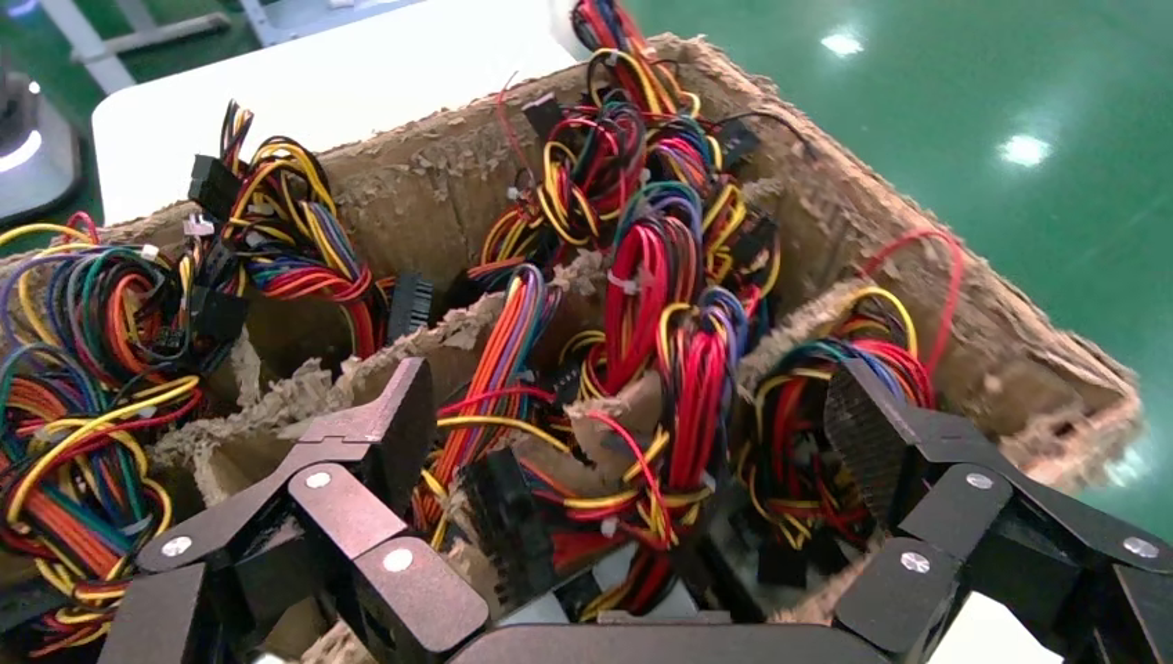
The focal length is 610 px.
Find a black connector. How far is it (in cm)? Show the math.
Location: (506, 518)
Endpoints: (486, 455), (535, 597)
Size in the image = sqrt((535 - 486)^2 + (597 - 455)^2) = 150 px
Physical size ≈ 5.5 cm
Depth = focal length * physical size / size in the image = 610 * 5.5 / 150 = 22.4 cm
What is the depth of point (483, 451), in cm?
23.2
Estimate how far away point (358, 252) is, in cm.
30.0
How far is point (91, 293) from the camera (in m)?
0.212
